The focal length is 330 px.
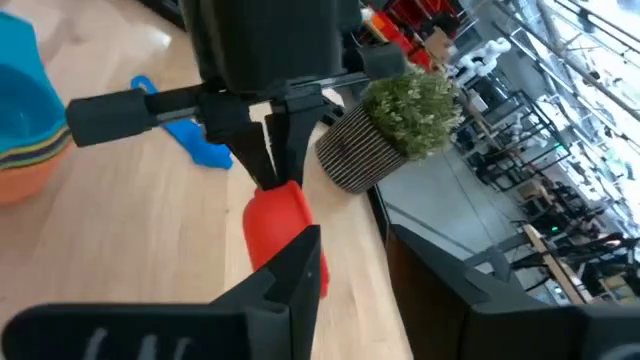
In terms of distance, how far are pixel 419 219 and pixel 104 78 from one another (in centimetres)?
312.8

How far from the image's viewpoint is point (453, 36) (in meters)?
3.976

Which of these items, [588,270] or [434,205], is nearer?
[588,270]

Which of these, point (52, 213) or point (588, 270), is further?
point (588, 270)

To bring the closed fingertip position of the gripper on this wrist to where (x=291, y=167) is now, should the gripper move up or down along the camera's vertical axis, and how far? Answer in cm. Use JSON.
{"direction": "up", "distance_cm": 2.7}

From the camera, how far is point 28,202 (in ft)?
0.716

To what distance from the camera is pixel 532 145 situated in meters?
4.929

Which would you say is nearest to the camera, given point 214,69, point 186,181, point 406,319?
point 406,319

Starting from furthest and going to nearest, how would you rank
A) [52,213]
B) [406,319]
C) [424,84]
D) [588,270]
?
[588,270] → [424,84] → [52,213] → [406,319]

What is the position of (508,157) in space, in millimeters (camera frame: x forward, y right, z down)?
(5028, 2937, -379)

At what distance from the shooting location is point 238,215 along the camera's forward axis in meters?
0.351

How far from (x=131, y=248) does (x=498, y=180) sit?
573.7 cm

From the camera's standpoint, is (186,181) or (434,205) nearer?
(186,181)

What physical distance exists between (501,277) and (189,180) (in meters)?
2.765

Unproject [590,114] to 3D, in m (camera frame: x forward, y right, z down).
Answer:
(4.543, 3.834, -0.957)

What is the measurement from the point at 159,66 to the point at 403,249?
414 millimetres

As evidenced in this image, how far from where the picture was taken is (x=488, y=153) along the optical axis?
5168mm

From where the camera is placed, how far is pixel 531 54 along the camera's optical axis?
181.29 inches

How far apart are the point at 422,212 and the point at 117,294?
11.052 ft

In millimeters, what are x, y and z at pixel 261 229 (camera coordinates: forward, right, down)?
(161, -30, 24)

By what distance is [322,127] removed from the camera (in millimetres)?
644

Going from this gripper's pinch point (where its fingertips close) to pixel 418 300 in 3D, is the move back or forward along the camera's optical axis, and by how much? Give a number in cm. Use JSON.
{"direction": "back", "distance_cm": 3.1}

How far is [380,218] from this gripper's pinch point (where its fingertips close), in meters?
0.480

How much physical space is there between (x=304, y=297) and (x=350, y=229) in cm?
43.4

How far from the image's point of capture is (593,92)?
446.4 cm

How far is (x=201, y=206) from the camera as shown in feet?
1.056

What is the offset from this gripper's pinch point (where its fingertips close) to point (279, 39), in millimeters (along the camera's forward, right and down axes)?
(5, -25, -69)
